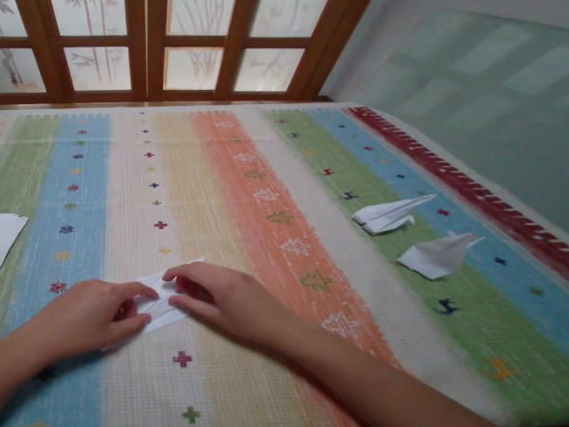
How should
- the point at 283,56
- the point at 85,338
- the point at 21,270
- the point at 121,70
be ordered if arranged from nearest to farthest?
the point at 85,338 → the point at 21,270 → the point at 121,70 → the point at 283,56

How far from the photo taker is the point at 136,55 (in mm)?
1711

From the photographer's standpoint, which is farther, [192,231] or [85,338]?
[192,231]

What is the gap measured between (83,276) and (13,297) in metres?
0.091

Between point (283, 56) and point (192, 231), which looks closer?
point (192, 231)

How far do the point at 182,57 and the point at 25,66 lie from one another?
3.383 ft

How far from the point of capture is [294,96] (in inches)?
97.57

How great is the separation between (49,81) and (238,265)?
2.221m

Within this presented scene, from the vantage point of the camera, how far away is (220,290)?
319 mm

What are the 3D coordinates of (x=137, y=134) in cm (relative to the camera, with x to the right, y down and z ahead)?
(-30.9, -23.9, 60.9)

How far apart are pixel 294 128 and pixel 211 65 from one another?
65.41 inches

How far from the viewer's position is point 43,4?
1.212 metres

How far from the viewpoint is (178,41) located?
173.2cm

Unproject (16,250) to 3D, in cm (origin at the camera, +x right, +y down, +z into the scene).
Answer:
(-36.0, 7.4, 32.2)

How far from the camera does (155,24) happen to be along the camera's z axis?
5.205 ft

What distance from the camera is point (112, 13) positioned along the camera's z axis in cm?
143.8

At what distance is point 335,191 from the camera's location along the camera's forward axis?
2.091 feet

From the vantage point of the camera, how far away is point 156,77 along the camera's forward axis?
1.927 m

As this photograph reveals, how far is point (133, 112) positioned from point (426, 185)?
665 millimetres

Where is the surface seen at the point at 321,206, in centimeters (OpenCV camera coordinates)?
(5.6, -1.7, 59.1)

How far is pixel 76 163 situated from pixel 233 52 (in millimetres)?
1882

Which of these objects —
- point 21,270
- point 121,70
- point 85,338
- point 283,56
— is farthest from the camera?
point 283,56

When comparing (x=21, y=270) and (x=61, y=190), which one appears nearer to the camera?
(x=21, y=270)
